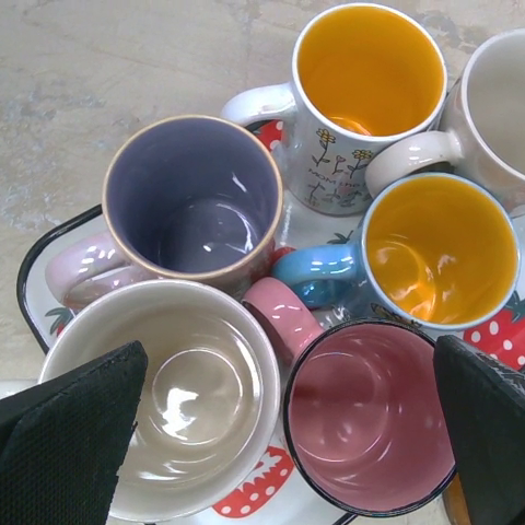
If the picture loses rows of pixels from its bottom, does the purple-lined cup at [193, 177] outlast the pink cup at [366, 438]? Yes.
Which is safer from a crop that removes the top part of the photo, the pink cup at [366, 438] or the purple-lined cup at [193, 177]? The pink cup.
A person stands across from the camera looking straight at it. To that person, is the pink cup at [366, 438] on the right or left side of the purple-lined cup at [193, 177]? Left.
To swap the pink cup at [366, 438] and the purple-lined cup at [193, 177], which way should someone at the camera slide the purple-lined cup at [193, 177], left or right? Right.
